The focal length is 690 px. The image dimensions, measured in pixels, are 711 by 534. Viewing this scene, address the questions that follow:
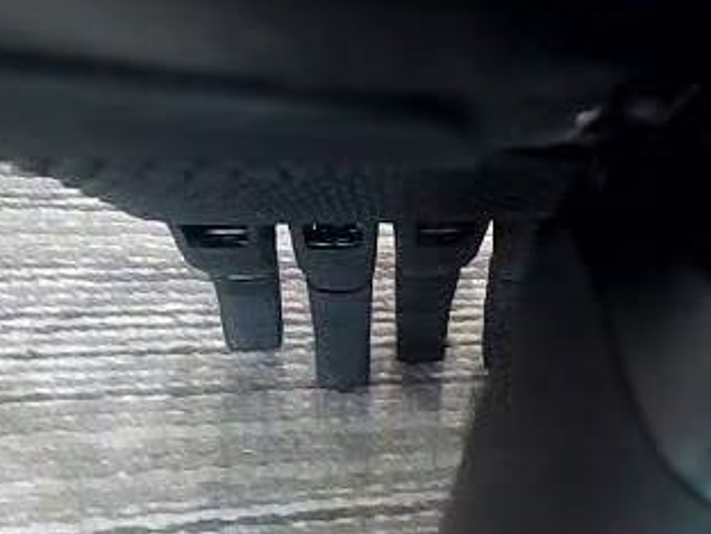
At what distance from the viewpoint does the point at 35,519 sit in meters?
0.163

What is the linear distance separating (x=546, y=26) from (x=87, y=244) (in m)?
0.171

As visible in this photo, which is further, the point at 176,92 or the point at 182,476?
the point at 182,476

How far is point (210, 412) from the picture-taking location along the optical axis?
18.0cm

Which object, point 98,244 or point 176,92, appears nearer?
point 176,92

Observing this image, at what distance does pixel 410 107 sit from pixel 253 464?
0.133 m

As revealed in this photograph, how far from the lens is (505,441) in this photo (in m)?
0.070

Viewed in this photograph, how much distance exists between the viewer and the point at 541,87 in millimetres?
60

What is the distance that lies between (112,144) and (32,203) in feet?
0.488

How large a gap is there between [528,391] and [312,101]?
35 millimetres

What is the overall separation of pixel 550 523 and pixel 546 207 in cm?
3.9

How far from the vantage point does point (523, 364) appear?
0.226 feet

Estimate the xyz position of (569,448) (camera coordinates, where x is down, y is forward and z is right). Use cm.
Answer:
(1.7, 6.1, 1.9)

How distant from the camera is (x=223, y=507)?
168mm

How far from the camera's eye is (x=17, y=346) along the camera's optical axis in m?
0.183

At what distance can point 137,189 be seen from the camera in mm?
86

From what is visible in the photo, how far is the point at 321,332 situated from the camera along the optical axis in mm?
162

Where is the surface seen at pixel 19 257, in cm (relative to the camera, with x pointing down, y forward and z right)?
(-0.2, 19.4, -9.1)

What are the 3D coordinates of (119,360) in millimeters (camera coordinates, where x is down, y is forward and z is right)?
(25, 184, -61)

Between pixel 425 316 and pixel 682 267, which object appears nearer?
pixel 682 267

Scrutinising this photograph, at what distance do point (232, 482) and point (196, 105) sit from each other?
0.423ft
